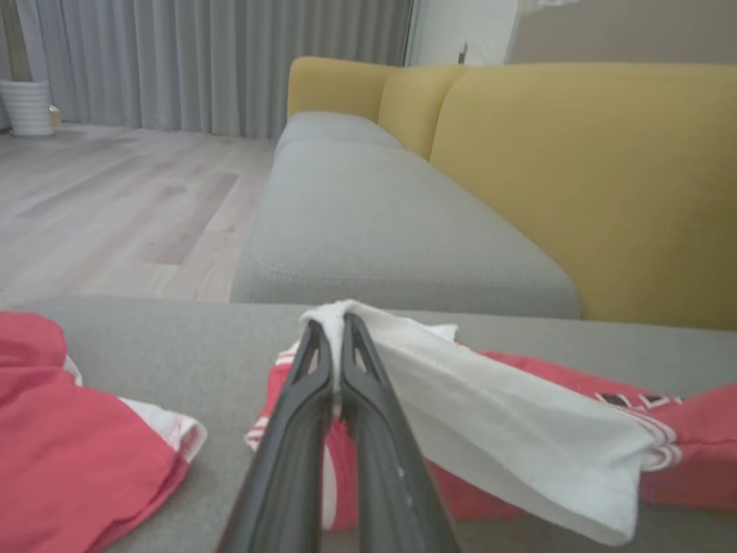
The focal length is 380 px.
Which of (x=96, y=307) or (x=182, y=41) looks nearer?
(x=96, y=307)

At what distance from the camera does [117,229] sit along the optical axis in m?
1.325

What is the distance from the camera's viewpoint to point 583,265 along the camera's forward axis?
694 millimetres

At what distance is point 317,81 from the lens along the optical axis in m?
2.546

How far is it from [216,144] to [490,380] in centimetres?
324.2

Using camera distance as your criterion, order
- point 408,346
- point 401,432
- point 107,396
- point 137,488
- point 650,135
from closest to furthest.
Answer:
1. point 401,432
2. point 408,346
3. point 137,488
4. point 107,396
5. point 650,135

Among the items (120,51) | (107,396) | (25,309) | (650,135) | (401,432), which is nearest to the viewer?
(401,432)

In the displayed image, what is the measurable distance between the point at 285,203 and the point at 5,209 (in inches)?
56.21

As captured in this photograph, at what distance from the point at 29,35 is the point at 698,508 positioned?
420.5 centimetres

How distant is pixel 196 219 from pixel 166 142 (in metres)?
1.708

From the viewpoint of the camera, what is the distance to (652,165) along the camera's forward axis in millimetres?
583

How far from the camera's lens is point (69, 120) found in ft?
10.156

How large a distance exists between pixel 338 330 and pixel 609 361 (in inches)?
14.47

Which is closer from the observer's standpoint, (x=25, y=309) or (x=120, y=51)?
(x=25, y=309)

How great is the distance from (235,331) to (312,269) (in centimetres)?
22.2

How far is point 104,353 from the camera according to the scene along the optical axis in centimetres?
28.0

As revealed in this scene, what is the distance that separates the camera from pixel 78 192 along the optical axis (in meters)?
1.610

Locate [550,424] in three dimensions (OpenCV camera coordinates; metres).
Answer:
(0.059, 0.048, 0.124)

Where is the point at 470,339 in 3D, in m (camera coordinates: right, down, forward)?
(0.099, 0.062, 0.374)

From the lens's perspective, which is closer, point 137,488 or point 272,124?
point 137,488

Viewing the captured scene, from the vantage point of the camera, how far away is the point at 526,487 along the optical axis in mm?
119

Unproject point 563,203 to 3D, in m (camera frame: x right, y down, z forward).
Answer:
(0.375, -0.141, 0.763)

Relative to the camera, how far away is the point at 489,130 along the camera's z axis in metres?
1.082
